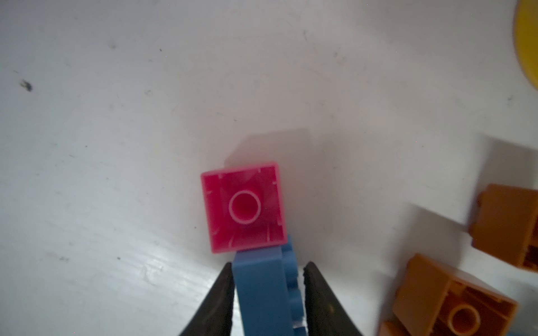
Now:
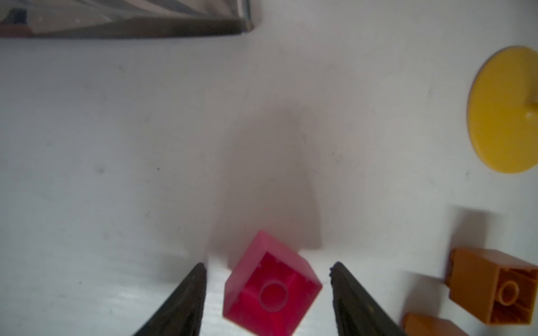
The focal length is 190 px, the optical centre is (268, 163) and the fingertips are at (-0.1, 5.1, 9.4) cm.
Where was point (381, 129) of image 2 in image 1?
[395, 31]
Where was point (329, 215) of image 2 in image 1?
[325, 123]
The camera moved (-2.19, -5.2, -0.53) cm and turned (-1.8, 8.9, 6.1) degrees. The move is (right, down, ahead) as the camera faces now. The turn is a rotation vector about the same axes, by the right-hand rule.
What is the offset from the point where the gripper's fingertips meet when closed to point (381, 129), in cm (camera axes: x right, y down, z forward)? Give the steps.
In image 1: (395, 31)
Lens distortion: small
Corrected for the turn = (395, 31) rotated by (1.8, -8.9, -6.1) degrees = (345, 22)
Parallax in y = 22 − 129 = -107 px
Pixels from centre = 22 − 163 = -141 px
Depth = (focal length × move down − pixels from centre × move ahead) / parallax = (190 × (-5.2) − (-141) × (-0.53)) / (-107) = (-988 − 74.73) / (-107) = -1062.73 / (-107) = 9.9 cm
Right of the camera = (x − centre x) × depth / focal length = (381 − 268) × 9.9 / 190 = 5.9 cm
Down from the camera = (y − centre y) × depth / focal length = (129 − 163) × 9.9 / 190 = -1.8 cm
Offset = (right, down, depth) − fingertips = (5.9, -1.8, 9.9) − (-0.1, 5.1, 9.4) = (6.0, -6.9, 0.5) cm
If I closed now, would that point be between the fingertips? no
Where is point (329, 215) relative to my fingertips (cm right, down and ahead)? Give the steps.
In image 1: (325, 123)
Lens distortion: small
Corrected for the turn = (325, 123) rotated by (1.8, -8.9, -6.1) degrees = (290, 114)
Parallax in y = 114 − 215 = -101 px
Pixels from centre = 114 − 163 = -49 px
Depth = (focal length × move down − pixels from centre × move ahead) / parallax = (190 × (-5.2) − (-49) × (-0.53)) / (-101) = (-988 − 25.97) / (-101) = -1013.97 / (-101) = 10.0 cm
Right of the camera = (x − centre x) × depth / focal length = (329 − 268) × 10.0 / 190 = 3.2 cm
Down from the camera = (y − centre y) × depth / focal length = (215 − 163) × 10.0 / 190 = 2.7 cm
Offset = (right, down, depth) − fingertips = (3.2, 2.7, 10.0) − (-0.1, 5.1, 9.4) = (3.3, -2.4, 0.6) cm
If I closed now, would that point be between the fingertips? no
